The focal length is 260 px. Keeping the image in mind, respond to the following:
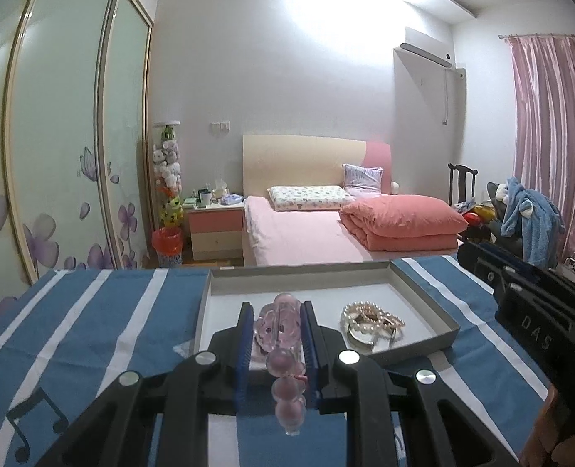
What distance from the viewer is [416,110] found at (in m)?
2.363

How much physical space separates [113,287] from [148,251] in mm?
1906

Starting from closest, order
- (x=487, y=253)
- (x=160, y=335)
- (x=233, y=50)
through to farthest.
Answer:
1. (x=487, y=253)
2. (x=160, y=335)
3. (x=233, y=50)

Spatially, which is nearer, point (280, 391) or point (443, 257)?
point (280, 391)

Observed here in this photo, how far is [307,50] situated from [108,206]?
2.147 m

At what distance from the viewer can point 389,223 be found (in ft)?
4.122

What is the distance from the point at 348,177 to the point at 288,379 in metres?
2.322

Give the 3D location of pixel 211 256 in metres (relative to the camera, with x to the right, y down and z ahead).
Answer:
(-0.637, 0.190, 2.075)

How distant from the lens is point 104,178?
1220 millimetres

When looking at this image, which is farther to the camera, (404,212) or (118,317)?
(404,212)

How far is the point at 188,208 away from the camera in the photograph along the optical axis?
1.950 meters

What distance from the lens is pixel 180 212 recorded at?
78.44 inches

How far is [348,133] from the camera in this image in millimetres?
2313

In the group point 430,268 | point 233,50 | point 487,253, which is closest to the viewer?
point 487,253

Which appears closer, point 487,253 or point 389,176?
point 487,253

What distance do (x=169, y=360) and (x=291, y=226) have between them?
1.396 metres

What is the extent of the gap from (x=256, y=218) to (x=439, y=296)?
144.3 cm

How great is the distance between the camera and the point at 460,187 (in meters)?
2.251

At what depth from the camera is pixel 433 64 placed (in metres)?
2.199

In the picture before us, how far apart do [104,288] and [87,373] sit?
20.9cm

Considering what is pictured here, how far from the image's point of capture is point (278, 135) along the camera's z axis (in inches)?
85.69

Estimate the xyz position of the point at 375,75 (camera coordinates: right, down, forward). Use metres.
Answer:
(0.912, -1.637, 2.159)

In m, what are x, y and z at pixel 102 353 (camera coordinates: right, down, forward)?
(-0.232, 0.148, 0.233)
